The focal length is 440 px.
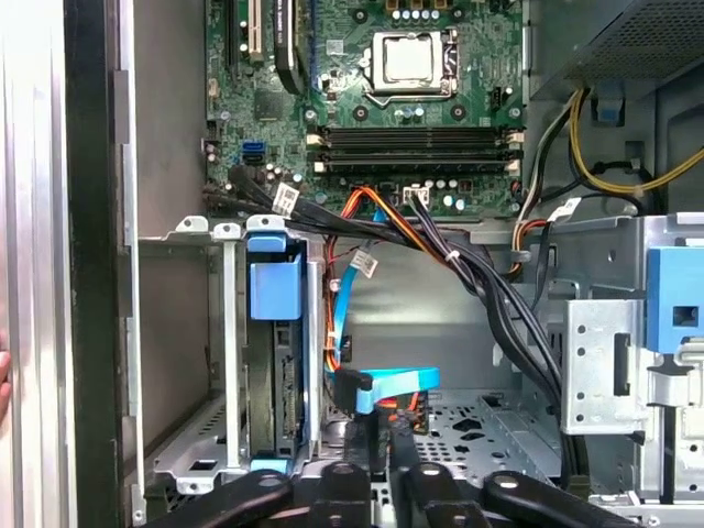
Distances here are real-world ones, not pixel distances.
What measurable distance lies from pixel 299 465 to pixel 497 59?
1.034 feet

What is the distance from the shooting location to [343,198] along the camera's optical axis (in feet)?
1.106

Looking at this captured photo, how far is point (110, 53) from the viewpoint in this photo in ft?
0.606

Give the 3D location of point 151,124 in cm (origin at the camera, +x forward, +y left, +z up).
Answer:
(25.5, 11.8, 8.5)

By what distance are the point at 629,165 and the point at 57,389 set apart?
19.86 inches

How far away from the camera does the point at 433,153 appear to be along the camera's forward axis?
327 millimetres

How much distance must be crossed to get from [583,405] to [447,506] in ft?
0.433

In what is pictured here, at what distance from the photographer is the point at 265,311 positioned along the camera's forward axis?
0.200m

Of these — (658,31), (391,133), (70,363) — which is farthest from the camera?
(391,133)

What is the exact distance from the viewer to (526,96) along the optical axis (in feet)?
1.117

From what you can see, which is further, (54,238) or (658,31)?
(54,238)

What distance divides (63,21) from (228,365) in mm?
164

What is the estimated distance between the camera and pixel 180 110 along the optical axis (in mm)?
296

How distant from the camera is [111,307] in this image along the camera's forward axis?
185 millimetres

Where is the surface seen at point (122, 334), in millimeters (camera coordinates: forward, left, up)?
(190, 101, -29)

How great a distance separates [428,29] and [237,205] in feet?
0.659

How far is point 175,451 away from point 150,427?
0.021m

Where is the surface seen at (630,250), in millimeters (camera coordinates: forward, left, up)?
(201, -130, 9)

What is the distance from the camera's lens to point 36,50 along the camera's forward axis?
356 mm

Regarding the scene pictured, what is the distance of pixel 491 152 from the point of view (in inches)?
12.92

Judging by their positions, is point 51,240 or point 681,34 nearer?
point 681,34

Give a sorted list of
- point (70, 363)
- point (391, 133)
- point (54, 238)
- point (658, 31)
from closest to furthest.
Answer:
point (70, 363) → point (658, 31) → point (391, 133) → point (54, 238)

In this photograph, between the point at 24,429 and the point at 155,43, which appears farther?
the point at 24,429
